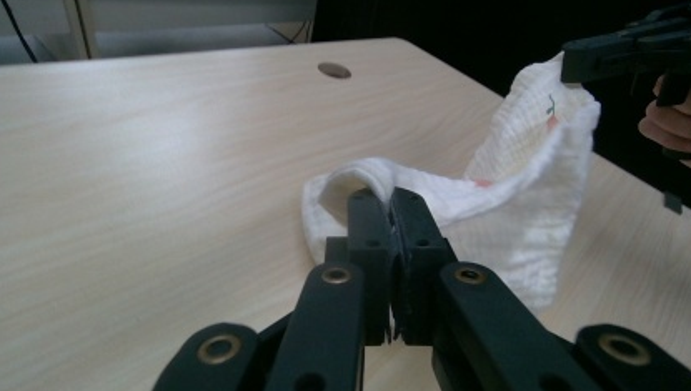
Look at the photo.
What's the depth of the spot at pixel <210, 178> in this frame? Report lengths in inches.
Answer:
It's about 11.6 inches away.
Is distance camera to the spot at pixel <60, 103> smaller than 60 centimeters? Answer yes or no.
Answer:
Yes
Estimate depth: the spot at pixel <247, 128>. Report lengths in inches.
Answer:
It's about 14.1 inches away.
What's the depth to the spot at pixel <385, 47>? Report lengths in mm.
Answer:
Somewhere near 637 millimeters.
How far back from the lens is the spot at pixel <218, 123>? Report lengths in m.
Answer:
That's 0.351 meters.
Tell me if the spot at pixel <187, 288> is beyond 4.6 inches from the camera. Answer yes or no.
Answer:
Yes
